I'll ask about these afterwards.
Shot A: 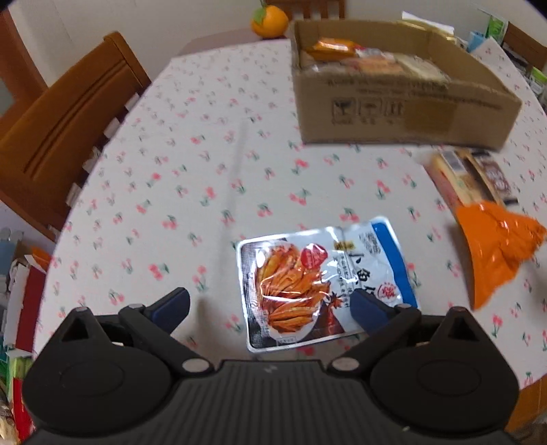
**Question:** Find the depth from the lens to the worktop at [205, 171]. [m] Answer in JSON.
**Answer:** {"result_m": 0.233}

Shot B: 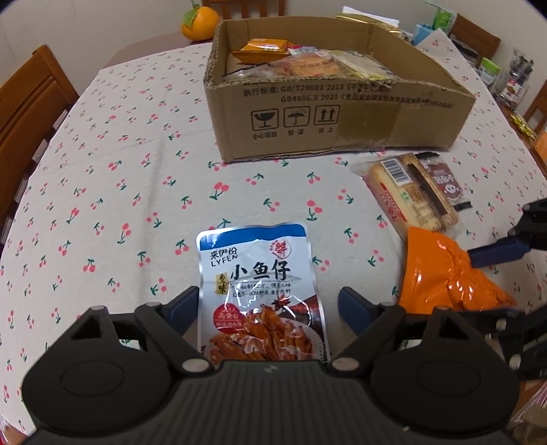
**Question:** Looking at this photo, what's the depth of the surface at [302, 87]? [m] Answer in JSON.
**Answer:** {"result_m": 0.154}

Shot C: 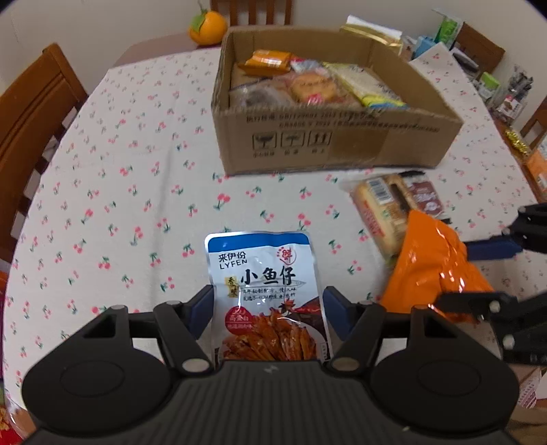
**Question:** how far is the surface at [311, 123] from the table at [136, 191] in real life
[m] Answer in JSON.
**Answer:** {"result_m": 0.179}

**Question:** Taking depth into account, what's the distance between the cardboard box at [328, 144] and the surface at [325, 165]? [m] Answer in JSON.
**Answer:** {"result_m": 0.029}

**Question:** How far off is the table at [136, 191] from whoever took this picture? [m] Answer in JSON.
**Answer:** {"result_m": 0.229}

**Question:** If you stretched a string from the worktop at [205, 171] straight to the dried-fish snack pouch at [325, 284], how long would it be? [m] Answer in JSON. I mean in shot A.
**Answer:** {"result_m": 0.152}

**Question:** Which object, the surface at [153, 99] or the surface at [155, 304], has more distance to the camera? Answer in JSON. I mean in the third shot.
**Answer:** {"result": "surface at [153, 99]"}

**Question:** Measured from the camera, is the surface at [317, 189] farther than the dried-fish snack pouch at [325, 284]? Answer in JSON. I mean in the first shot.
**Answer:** {"result": true}

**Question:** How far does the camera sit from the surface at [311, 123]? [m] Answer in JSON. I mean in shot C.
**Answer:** {"result_m": 0.191}

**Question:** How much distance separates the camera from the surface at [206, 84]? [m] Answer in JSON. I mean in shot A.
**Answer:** {"result_m": 0.336}

